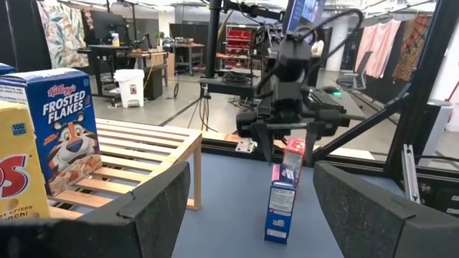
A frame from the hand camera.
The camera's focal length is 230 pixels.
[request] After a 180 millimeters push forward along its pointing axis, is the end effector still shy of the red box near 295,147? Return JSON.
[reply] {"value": true}
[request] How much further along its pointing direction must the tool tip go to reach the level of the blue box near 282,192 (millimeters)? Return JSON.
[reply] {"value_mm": 218}
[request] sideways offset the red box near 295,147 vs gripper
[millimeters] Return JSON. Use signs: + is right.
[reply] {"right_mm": 127}
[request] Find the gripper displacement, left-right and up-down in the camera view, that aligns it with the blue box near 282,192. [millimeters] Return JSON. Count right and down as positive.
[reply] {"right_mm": 71, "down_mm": 162}
